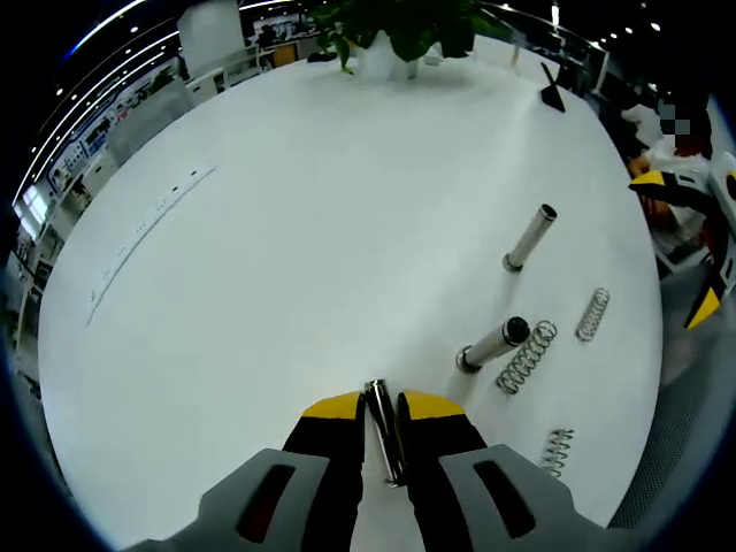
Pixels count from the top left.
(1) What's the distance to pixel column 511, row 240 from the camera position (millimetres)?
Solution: 177 millimetres.
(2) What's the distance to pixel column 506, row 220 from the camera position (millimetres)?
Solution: 188 millimetres.
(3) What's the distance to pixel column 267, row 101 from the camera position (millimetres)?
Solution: 372 millimetres.
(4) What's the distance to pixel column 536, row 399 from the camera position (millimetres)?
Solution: 117 millimetres.
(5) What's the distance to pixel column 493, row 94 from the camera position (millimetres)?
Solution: 395 millimetres.
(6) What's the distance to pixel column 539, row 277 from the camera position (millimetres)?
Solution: 160 millimetres.
